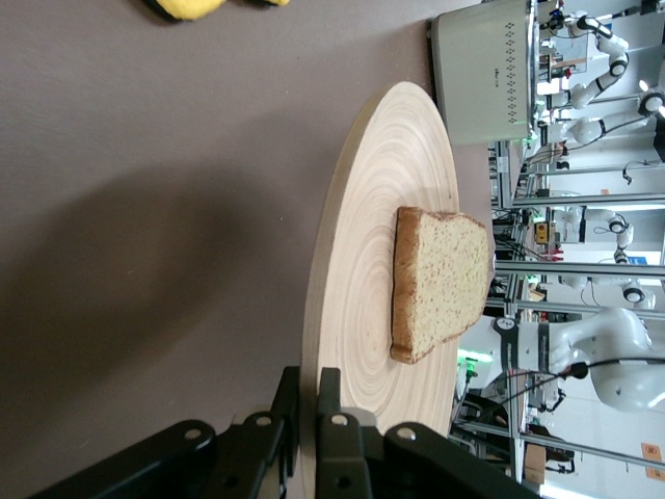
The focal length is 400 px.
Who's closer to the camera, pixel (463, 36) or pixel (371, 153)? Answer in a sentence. Between pixel (463, 36) and pixel (371, 153), the lens is nearest to pixel (371, 153).
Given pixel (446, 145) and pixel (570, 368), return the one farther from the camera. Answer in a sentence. Comparing pixel (570, 368) and pixel (446, 145), the more distant object is pixel (570, 368).
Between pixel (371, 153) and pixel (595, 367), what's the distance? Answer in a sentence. In the real scene, pixel (371, 153) and pixel (595, 367) are separated by 86.8 centimetres, point to point.
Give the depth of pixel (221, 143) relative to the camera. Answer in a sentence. The estimated depth of pixel (221, 143) from the camera is 30.3 centimetres.
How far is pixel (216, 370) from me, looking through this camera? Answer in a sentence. In camera coordinates, pixel (216, 370) has a depth of 30.2 centimetres.
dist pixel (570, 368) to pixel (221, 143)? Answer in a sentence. The Euclidean distance from pixel (570, 368) to pixel (221, 143) measures 90.8 centimetres.
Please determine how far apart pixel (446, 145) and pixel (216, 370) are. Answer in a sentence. Pixel (446, 145) and pixel (216, 370) are 24.8 centimetres apart.
